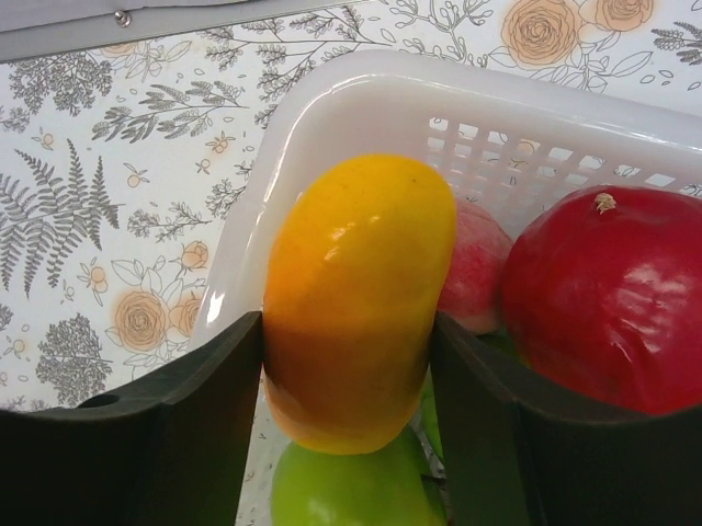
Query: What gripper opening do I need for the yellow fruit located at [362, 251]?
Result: 4.8 centimeters
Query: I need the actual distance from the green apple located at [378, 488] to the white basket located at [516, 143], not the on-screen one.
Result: 13.7 centimeters
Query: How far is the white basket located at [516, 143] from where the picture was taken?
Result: 14.3 centimeters
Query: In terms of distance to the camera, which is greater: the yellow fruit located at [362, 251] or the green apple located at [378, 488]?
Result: the green apple
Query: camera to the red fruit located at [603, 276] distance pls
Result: 11.5 centimeters
